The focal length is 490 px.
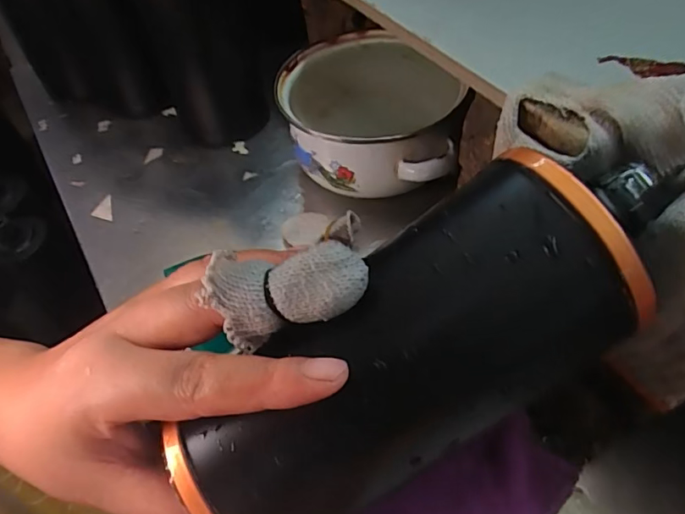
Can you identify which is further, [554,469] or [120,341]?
[554,469]

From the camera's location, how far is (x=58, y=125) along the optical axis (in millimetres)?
485

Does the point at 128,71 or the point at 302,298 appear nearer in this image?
the point at 302,298

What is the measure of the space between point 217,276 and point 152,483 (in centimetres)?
8.5

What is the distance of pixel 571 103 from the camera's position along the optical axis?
196 mm

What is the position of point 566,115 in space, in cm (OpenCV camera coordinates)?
(8.6, -5.4, 19.6)

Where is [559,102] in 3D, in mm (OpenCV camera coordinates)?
(85, -59, 199)

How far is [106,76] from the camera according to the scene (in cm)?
49.4

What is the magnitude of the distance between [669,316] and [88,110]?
509 mm

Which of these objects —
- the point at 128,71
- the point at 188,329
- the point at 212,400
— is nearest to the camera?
the point at 212,400

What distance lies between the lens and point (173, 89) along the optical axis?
0.476 m

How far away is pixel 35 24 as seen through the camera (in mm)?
467

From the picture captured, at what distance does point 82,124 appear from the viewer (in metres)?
0.487

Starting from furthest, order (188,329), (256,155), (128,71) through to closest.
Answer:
(128,71)
(256,155)
(188,329)

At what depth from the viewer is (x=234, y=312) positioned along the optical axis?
16.3 centimetres

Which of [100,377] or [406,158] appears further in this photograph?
[406,158]

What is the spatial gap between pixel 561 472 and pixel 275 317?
16.2 centimetres

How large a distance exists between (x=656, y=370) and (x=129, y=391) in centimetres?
20.5

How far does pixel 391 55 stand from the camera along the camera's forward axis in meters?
0.390

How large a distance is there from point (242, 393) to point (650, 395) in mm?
176

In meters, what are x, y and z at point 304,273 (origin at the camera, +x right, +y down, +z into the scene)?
(-0.012, 0.006, 0.159)

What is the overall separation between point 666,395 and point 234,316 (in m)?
0.181

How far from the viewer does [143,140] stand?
461 millimetres
